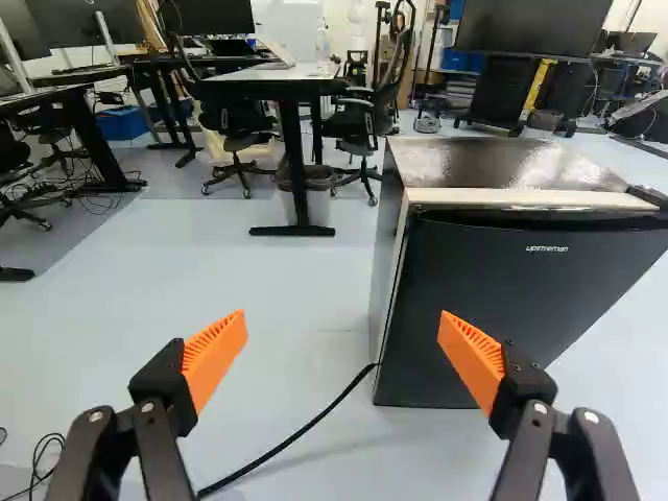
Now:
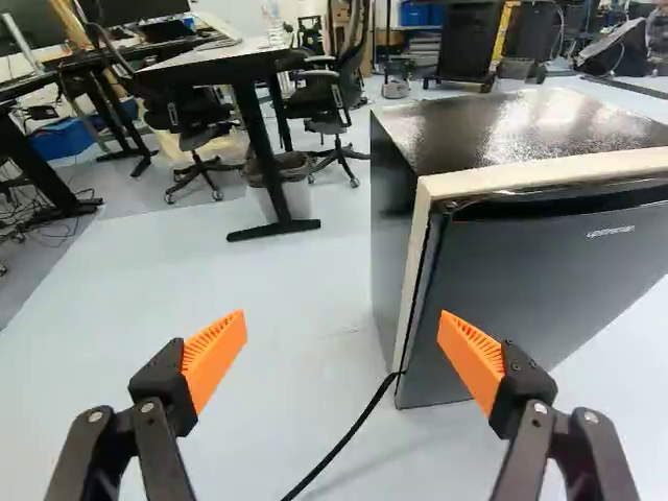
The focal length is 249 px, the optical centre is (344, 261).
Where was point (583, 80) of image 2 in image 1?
[612, 140]
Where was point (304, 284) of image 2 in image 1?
[310, 282]
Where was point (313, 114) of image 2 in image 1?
[346, 135]
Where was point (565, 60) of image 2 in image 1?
[597, 118]
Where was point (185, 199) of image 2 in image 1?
[219, 193]
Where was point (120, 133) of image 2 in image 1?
[173, 127]
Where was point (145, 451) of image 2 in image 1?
on the gripper
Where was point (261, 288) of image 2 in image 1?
[271, 279]
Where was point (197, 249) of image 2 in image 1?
[221, 237]
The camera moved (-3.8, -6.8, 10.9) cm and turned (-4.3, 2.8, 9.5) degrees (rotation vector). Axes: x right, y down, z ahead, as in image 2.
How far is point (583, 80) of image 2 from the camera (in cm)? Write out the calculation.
Same point in image 1: (612, 140)
Lens distortion: too large to triangulate
Depth ≈ 337.8 cm
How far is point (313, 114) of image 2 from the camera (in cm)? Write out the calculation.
Same point in image 1: (346, 135)
Lens distortion: small
With the camera's turn undone = (346, 135) rotated by (4.3, -2.8, -9.5) degrees = (310, 113)
Disparity in x = 310 - 313 = -3 px, too small to triangulate
Depth ≈ 155.5 cm
